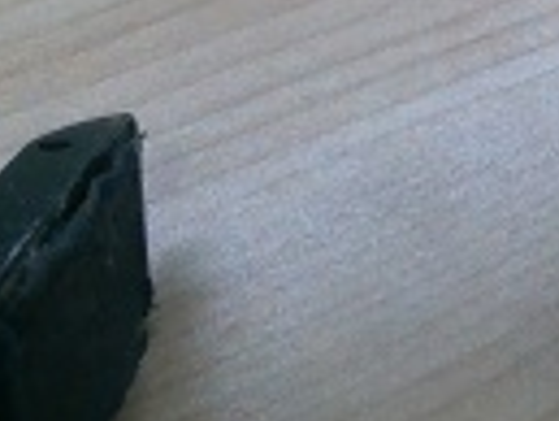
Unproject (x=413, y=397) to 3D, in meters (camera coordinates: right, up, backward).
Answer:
(0.015, -0.020, -0.103)

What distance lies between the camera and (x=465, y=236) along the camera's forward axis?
0.360 feet

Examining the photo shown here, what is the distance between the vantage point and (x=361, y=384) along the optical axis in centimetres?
10.4

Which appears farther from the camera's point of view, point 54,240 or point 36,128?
point 36,128

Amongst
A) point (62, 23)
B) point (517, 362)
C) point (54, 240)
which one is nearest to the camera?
point (54, 240)

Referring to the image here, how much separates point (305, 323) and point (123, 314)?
0.97 inches

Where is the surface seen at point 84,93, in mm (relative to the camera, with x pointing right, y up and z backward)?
(-25, 15, -122)

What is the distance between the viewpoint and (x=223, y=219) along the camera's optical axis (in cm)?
11.3

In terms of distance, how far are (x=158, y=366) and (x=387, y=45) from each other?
0.163ft

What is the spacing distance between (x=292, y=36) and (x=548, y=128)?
3.5cm

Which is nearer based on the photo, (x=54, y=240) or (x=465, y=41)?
(x=54, y=240)

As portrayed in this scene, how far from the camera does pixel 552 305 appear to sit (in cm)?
10.6

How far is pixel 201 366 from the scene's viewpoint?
0.106 metres

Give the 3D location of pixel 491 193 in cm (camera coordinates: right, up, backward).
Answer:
(2.6, 0.2, -11.2)

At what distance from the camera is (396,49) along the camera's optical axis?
0.121 meters

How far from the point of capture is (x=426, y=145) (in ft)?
0.378

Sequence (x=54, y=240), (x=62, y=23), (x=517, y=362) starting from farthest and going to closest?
(x=62, y=23), (x=517, y=362), (x=54, y=240)

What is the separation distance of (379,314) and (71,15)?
0.191 ft

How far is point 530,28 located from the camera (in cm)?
12.1

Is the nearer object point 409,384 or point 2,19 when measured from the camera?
point 409,384

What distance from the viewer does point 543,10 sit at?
12.2 centimetres
